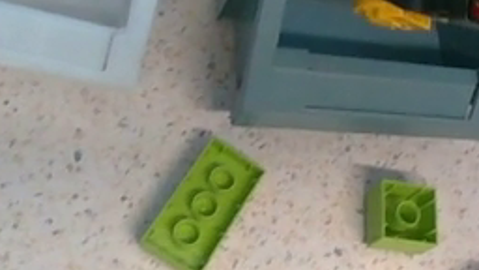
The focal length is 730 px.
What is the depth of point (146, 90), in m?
0.37
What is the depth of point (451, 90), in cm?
36.8
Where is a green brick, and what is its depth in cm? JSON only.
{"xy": [184, 237], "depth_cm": 34.0}
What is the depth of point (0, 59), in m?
0.32
